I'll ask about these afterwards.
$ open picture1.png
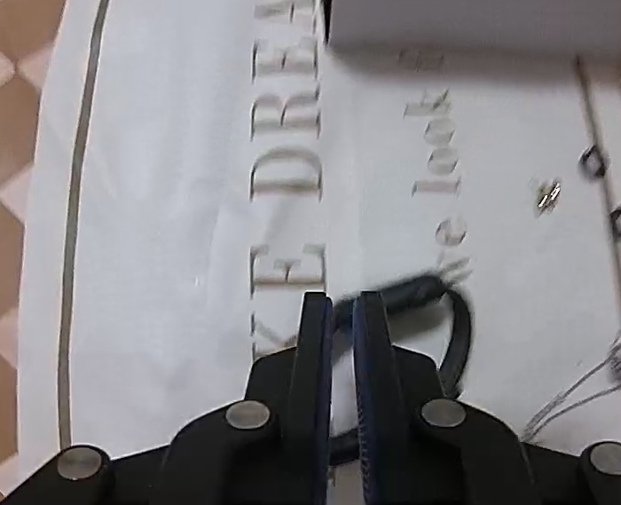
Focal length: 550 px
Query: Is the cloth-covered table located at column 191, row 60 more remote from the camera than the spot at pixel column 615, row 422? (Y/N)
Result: Y
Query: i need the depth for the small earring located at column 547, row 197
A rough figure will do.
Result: The camera sees the small earring located at column 547, row 197 at a depth of 0.21 m.
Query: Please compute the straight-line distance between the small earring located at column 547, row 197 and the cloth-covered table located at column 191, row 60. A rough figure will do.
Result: The cloth-covered table located at column 191, row 60 lies at a distance from the small earring located at column 547, row 197 of about 0.16 m.
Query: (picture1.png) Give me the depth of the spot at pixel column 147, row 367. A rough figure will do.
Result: The spot at pixel column 147, row 367 has a depth from the camera of 0.20 m.
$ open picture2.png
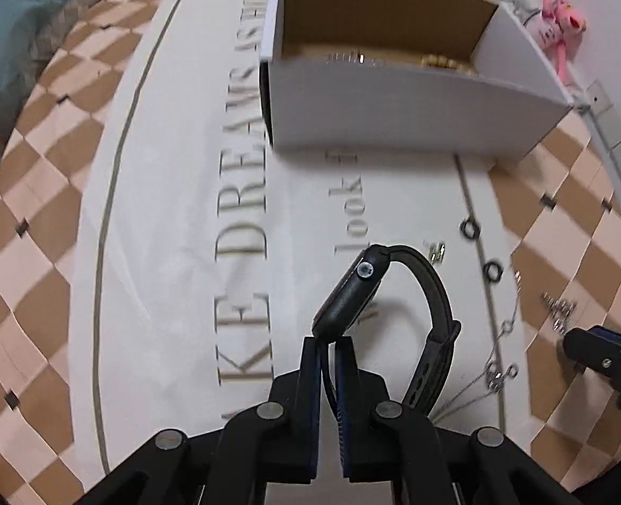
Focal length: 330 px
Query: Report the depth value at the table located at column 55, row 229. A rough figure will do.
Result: From the lens, the table located at column 55, row 229 is about 0.17 m away.
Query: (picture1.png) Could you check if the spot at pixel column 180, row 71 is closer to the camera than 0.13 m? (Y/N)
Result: N
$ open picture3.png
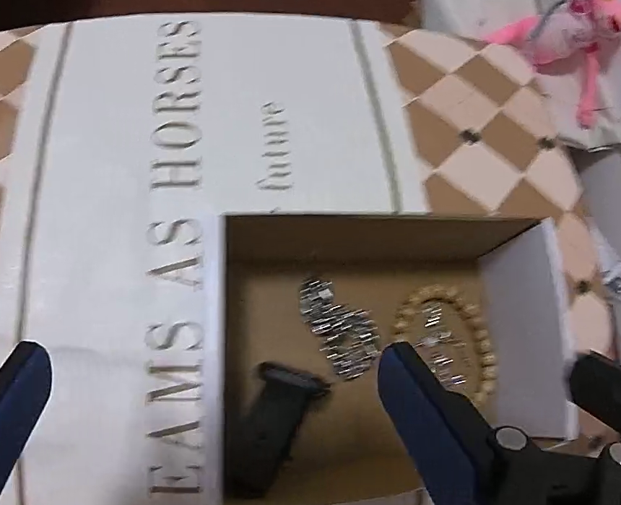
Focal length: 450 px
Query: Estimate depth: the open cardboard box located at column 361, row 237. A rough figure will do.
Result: Along the camera's viewing axis, the open cardboard box located at column 361, row 237 is 0.22 m out.
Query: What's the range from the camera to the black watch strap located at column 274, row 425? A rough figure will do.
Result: The range from the camera to the black watch strap located at column 274, row 425 is 0.17 m.
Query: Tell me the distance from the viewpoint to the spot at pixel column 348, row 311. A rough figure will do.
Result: Measured from the camera, the spot at pixel column 348, row 311 is 0.25 m away.
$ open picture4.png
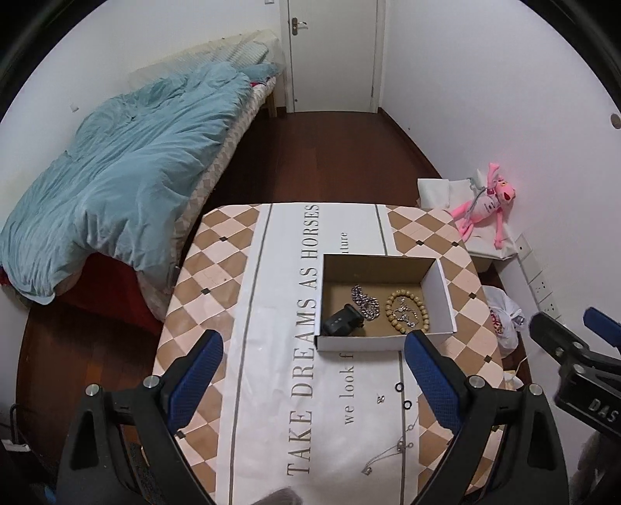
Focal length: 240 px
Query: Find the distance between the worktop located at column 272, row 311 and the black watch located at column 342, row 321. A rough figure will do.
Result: distance from the worktop located at column 272, row 311 to the black watch located at column 342, row 321 is roughly 0.12 m
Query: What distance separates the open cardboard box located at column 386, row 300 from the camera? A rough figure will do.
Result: Looking through the camera, the open cardboard box located at column 386, row 300 is about 0.36 m away.
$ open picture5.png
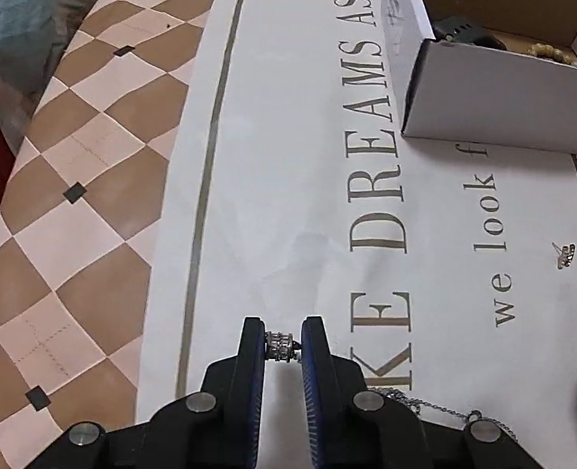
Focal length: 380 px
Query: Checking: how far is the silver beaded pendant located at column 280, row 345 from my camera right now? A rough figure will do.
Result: From the lens, the silver beaded pendant located at column 280, row 345 is about 0.12 m away.
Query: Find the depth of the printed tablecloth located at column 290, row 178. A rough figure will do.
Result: Along the camera's viewing axis, the printed tablecloth located at column 290, row 178 is 0.20 m out.
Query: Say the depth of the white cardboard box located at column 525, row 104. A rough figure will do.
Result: The camera is separated from the white cardboard box located at column 525, row 104 by 0.16 m.
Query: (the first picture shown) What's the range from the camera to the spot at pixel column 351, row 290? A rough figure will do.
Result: The spot at pixel column 351, row 290 is at a depth of 0.20 m.
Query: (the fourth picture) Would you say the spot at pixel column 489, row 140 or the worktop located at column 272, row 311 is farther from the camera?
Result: Checking the spot at pixel column 489, row 140 against the worktop located at column 272, row 311, the farther from the camera turns out to be the spot at pixel column 489, row 140.
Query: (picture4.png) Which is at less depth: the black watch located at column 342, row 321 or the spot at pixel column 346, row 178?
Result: Of the black watch located at column 342, row 321 and the spot at pixel column 346, row 178, the camera is closer to the black watch located at column 342, row 321.
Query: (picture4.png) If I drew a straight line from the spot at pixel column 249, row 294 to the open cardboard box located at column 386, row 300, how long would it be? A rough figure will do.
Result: A string stretched from the spot at pixel column 249, row 294 to the open cardboard box located at column 386, row 300 would measure 0.22 m.
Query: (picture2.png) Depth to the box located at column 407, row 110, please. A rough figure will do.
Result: The distance from the camera to the box located at column 407, row 110 comes out to 0.16 m.
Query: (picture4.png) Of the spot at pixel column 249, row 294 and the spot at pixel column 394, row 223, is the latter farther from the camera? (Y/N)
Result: Y
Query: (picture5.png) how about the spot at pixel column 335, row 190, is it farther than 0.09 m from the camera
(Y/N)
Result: Y
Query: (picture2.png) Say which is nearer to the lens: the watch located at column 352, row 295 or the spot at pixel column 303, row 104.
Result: Of the watch located at column 352, row 295 and the spot at pixel column 303, row 104, the one in front from the camera's view is the watch located at column 352, row 295.
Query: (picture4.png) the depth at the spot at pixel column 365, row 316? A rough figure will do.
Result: The scene depth at the spot at pixel column 365, row 316 is 0.35 m.
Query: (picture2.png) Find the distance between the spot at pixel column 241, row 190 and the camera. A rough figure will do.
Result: The scene depth at the spot at pixel column 241, row 190 is 0.18 m.
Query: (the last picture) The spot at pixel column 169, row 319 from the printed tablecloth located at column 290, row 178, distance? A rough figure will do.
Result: The real-world distance between the spot at pixel column 169, row 319 and the printed tablecloth located at column 290, row 178 is approximately 0.09 m.
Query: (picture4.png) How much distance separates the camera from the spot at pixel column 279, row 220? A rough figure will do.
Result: Relative to the camera, the spot at pixel column 279, row 220 sits at a depth of 0.48 m.
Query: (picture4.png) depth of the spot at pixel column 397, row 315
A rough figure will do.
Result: The spot at pixel column 397, row 315 is at a depth of 0.35 m.
